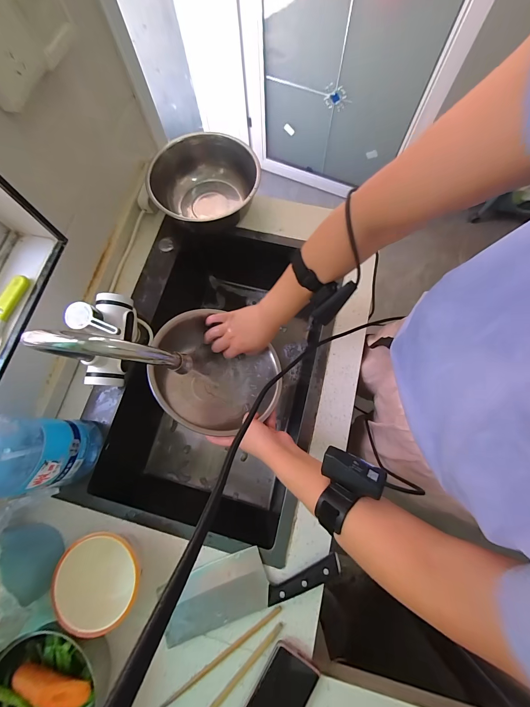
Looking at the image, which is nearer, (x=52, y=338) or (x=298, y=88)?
(x=52, y=338)

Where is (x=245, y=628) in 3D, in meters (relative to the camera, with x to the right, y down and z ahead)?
(-0.032, 0.448, 0.472)

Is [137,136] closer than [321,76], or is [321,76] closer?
[137,136]

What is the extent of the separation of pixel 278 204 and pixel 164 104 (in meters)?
1.356

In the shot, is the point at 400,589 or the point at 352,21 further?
the point at 352,21

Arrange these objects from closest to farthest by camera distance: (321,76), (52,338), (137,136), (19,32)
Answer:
(52,338), (19,32), (137,136), (321,76)

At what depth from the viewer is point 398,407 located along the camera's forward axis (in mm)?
403

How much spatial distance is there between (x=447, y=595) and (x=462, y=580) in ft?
0.064

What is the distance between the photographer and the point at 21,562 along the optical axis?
457 mm

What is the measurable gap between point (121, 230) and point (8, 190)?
0.254m

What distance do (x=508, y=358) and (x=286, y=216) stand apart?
1.938ft

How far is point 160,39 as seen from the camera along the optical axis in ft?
4.117

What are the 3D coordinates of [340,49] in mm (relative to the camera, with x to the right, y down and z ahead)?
(265, -1066, 1014)

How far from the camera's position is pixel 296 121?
1.303m

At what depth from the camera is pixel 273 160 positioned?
154.1 cm

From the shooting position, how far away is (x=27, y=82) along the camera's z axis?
38.1 cm

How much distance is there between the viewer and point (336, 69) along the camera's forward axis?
1069mm

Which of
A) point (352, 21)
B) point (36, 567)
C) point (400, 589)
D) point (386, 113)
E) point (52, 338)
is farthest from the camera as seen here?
point (386, 113)

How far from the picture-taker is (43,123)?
0.509 metres

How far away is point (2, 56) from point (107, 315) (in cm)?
34.1

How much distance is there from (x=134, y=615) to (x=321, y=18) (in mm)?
1634

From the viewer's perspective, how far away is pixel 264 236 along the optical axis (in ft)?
2.226

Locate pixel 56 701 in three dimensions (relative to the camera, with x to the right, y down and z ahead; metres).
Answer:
(-0.294, 0.491, 0.408)
